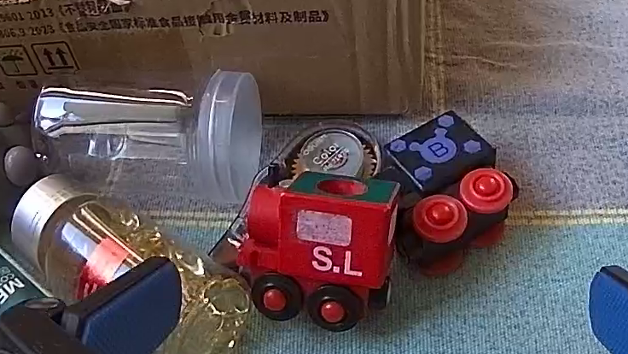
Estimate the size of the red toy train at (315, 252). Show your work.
True span ≈ 4.8 cm
Edge pixels: (308, 313), (325, 174)
Span in the image = sqrt((325 - 308)^2 + (313 - 174)^2) = 140 px
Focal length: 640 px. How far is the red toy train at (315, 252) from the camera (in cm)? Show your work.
Distance from the camera = focal length * true span / span in the image = 640 * 4.8 / 140 = 21.9 cm
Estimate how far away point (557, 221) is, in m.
0.254
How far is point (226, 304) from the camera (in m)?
0.205
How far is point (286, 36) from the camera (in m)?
0.251
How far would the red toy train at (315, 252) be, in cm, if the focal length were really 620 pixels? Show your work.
Distance from the camera = focal length * true span / span in the image = 620 * 4.8 / 140 = 21.3 cm
